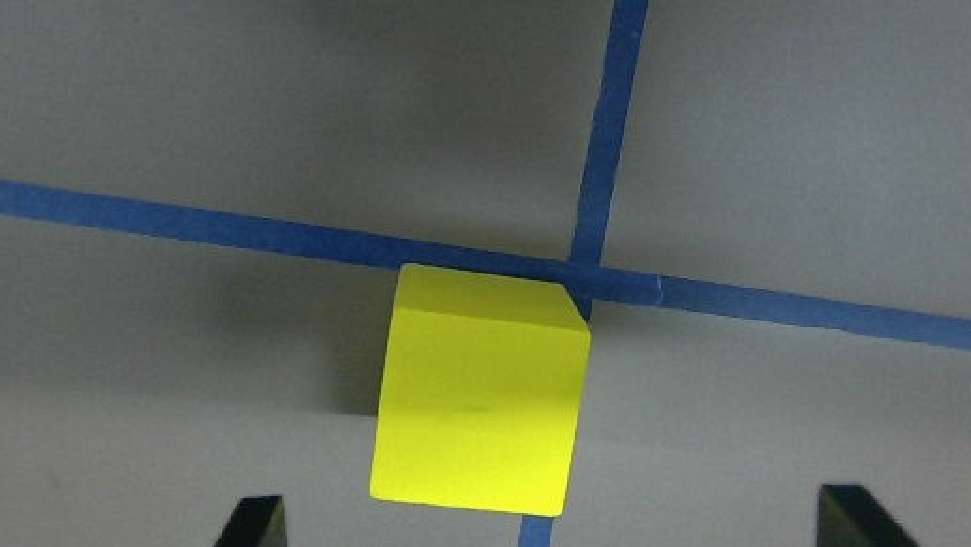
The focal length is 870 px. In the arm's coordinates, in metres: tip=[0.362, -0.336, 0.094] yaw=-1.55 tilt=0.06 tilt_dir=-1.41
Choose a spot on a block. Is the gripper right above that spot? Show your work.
Block: at (487, 354)
Spot straight below the gripper: (517, 407)
Offset right in the image ≈ -0.007 m
Offset up in the image ≈ 0.013 m
Image right, in the arm's axes = (cos(yaw), sin(yaw)) = (cos(-1.55), sin(-1.55)) = (0.021, -1.000)
Image up, in the arm's axes = (-sin(yaw), cos(yaw)) = (1.000, 0.021)
Move = offset right × image right + offset up × image up = -0.007 × (0.021, -1.000) + 0.013 × (1.000, 0.021) = (0.013, 0.007) m
Target = tip + move = (0.362, -0.336) + (0.013, 0.007) = (0.375, -0.329) m
Length of the move = √(0.013² + 0.007²) = 0.015 m
Lined up (within 0.02 m)? 0.015 < 0.02, so yes
